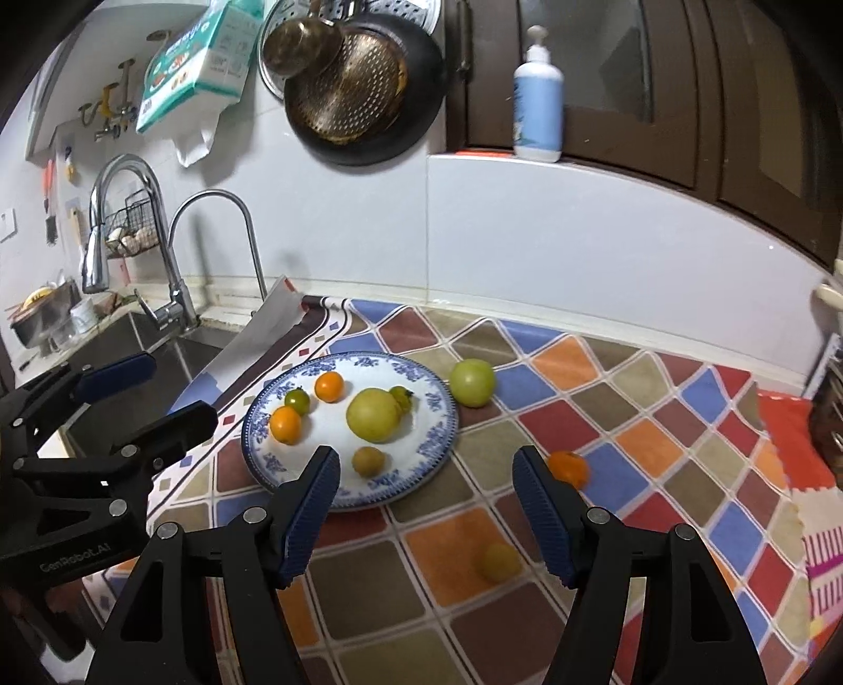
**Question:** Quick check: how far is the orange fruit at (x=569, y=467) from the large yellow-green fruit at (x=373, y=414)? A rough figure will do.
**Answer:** The large yellow-green fruit at (x=373, y=414) lies at a distance from the orange fruit at (x=569, y=467) of about 7 inches.

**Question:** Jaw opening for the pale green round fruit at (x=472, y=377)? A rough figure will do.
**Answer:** The true width of the pale green round fruit at (x=472, y=377) is 2 inches.

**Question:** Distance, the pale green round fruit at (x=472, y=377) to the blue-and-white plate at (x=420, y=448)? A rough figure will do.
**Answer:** Going straight from the pale green round fruit at (x=472, y=377) to the blue-and-white plate at (x=420, y=448) covers 3 inches.

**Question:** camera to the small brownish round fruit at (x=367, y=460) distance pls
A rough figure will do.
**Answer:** The small brownish round fruit at (x=367, y=460) lies at roughly 10 inches from the camera.

